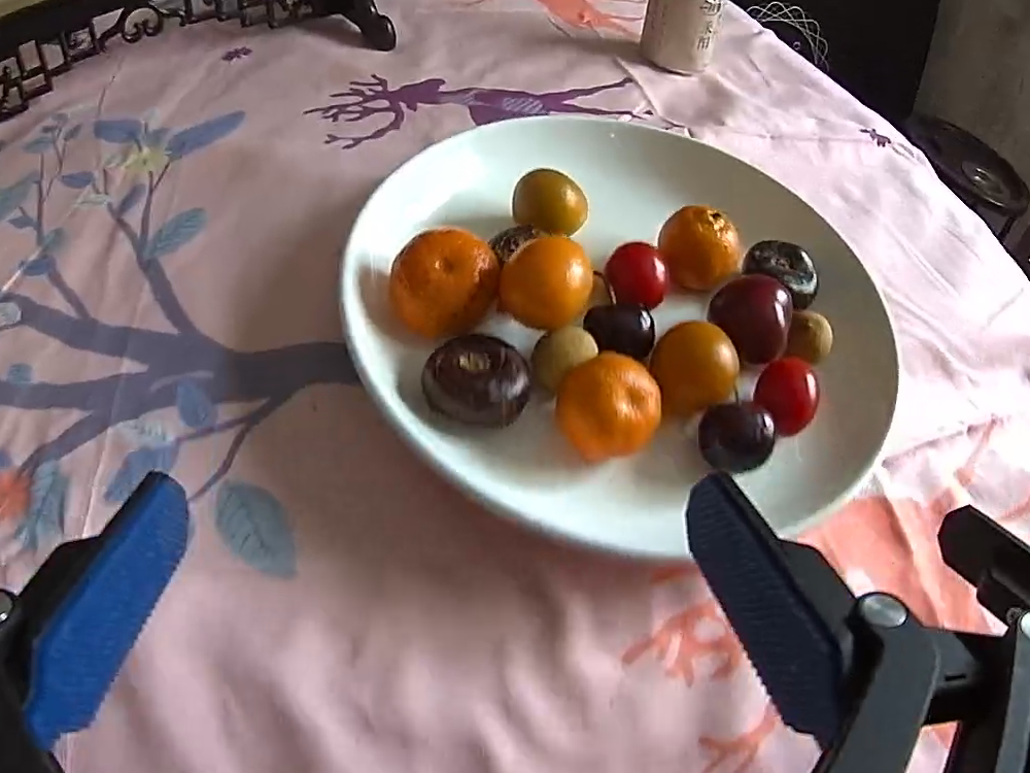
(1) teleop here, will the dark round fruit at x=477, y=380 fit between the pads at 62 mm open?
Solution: yes
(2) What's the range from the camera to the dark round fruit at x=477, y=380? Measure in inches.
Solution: 9.0 in
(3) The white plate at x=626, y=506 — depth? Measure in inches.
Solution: 8.4 in
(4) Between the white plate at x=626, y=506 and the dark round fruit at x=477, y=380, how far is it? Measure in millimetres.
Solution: 72 mm
